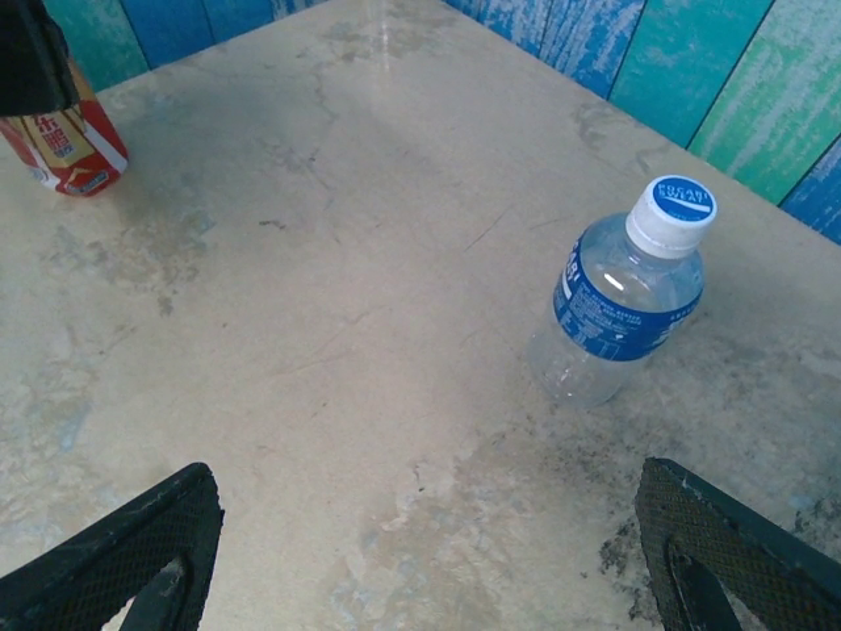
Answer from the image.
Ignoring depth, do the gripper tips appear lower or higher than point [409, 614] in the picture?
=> higher
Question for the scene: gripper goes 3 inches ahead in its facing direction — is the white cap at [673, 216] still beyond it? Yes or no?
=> yes
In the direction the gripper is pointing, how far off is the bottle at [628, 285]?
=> 5.7 inches
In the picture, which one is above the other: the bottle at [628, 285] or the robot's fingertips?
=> the bottle at [628, 285]
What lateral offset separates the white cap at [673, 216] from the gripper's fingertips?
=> 3.9 inches right
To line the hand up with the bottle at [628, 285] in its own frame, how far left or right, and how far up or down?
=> 3.6 inches right / 1.0 inches down
